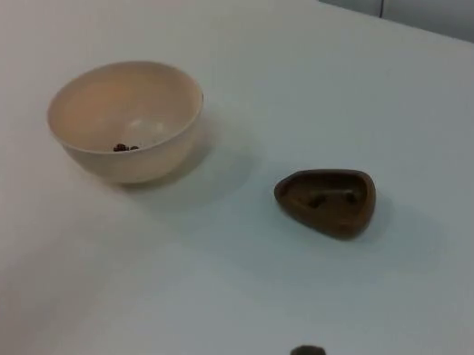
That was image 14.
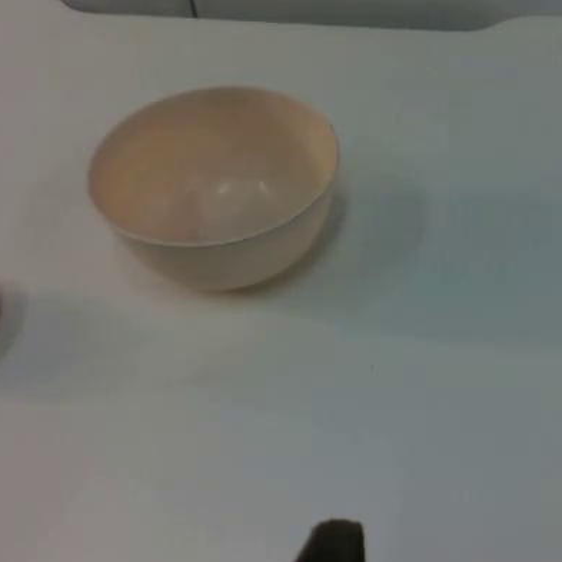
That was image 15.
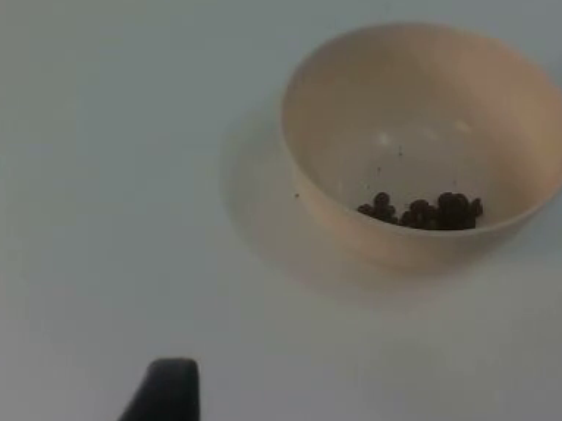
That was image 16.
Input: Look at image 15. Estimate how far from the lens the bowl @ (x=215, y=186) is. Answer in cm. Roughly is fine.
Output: about 58 cm
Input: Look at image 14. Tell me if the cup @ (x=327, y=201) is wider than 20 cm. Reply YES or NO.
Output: NO
